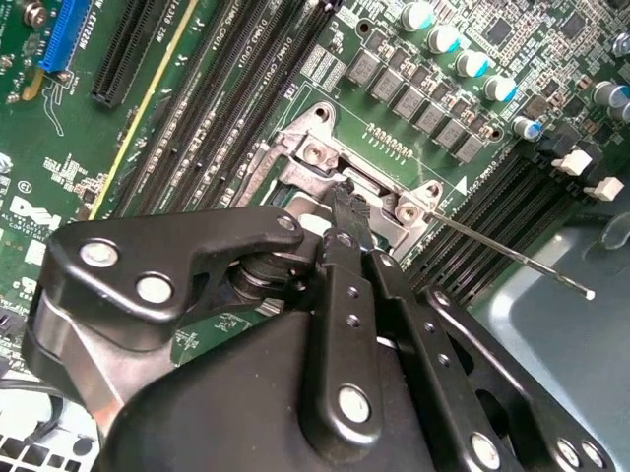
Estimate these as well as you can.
1. I need to know which of the spot at <399, 418> and the spot at <475, 218> is farther from the camera.
spot at <475, 218>
2. What's farther from the viewpoint: the spot at <441, 456> or the spot at <564, 403>?
spot at <564, 403>
3. Compare the depth of the spot at <157, 378> and the spot at <560, 373>; which is closer to the camera?
spot at <157, 378>
4. What's the 3D distance the spot at <564, 403> to the spot at <441, 456>, in centimetres?
10.8
5. Along the viewing direction, how far away is the spot at <627, 371>, in centimetres?
13.2
6. what's the real distance the spot at <627, 371> to the spot at <560, 373>
Answer in centimetres.
2.3
